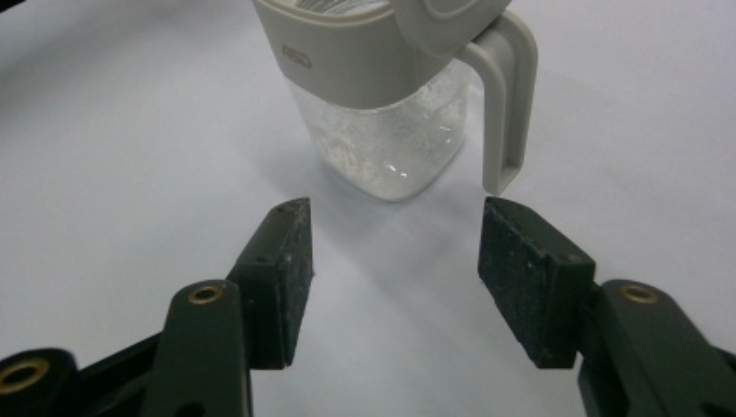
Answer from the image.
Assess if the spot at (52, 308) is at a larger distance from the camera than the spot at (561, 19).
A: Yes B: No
B
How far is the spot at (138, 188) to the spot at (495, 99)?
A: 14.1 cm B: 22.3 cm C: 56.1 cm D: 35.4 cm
B
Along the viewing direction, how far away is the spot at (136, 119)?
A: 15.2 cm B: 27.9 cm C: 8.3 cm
B
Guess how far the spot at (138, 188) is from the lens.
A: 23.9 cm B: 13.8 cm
A
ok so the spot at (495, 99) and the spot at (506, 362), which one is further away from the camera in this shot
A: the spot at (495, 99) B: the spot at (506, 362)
B
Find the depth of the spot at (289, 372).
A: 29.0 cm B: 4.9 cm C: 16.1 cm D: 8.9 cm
C
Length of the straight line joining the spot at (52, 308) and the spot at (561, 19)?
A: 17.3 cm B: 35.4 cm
B
